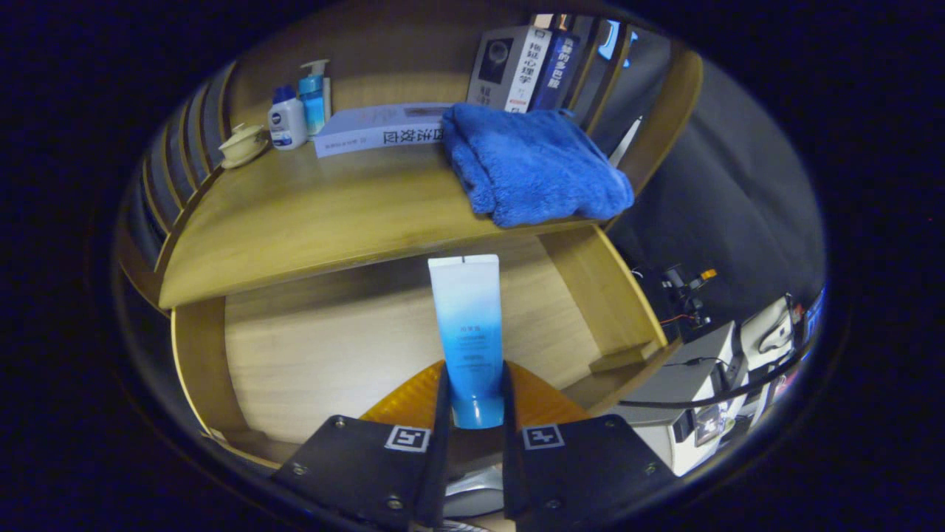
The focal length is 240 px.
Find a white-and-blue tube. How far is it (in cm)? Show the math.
Position in the image: (467, 332)
Edge pixels: (442, 345), (501, 340)
Apparent span = sqrt((501 - 442)**2 + (345 - 340)**2) = 59 px
Real span ~ 3.3 cm
Distance from the camera = focal length * real span / apparent span = 240 * 3.3 / 59 = 13.4 cm
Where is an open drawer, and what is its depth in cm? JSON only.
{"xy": [331, 346], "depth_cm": 21.8}
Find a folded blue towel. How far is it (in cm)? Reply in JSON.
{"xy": [531, 166], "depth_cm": 16.6}
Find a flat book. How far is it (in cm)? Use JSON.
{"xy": [380, 130], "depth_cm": 22.1}
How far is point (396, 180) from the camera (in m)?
0.21
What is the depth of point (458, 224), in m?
0.19
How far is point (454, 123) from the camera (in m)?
0.21
